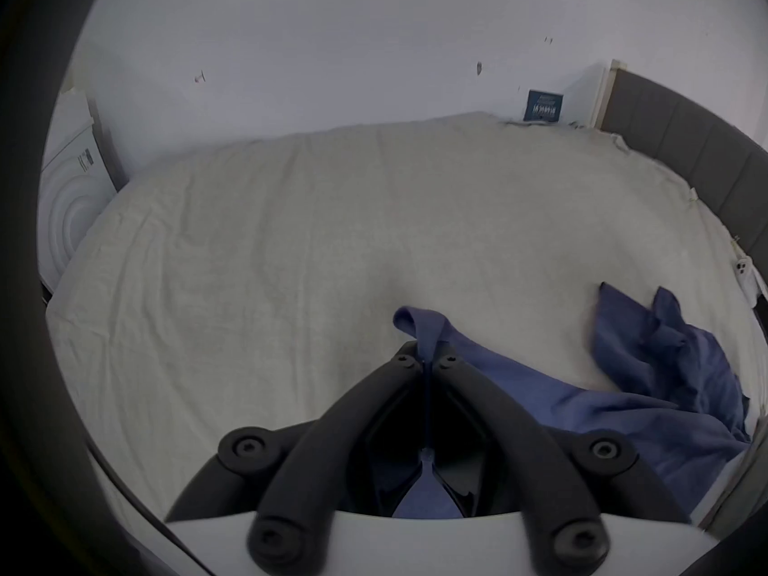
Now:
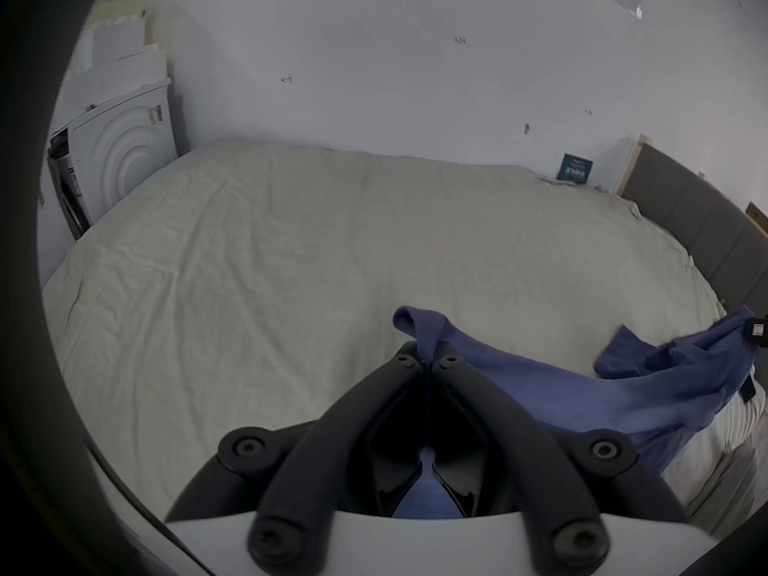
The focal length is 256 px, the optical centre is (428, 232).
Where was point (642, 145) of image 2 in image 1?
[616, 70]
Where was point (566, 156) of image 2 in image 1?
[531, 93]
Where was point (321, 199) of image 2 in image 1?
[236, 205]
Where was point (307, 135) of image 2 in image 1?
[234, 133]
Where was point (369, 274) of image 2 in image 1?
[280, 295]
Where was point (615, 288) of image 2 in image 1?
[620, 246]
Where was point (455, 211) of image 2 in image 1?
[396, 181]
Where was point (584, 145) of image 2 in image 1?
[550, 78]
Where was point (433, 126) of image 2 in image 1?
[367, 87]
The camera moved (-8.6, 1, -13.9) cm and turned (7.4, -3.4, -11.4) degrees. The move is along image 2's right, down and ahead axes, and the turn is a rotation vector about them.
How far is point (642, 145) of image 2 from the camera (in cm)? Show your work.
In image 1: (616, 70)
Lens distortion: too large to triangulate
Depth ≈ 88.8 cm
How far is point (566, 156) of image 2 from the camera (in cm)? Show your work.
In image 1: (531, 93)
Lens distortion: too large to triangulate
Depth ≈ 102.8 cm
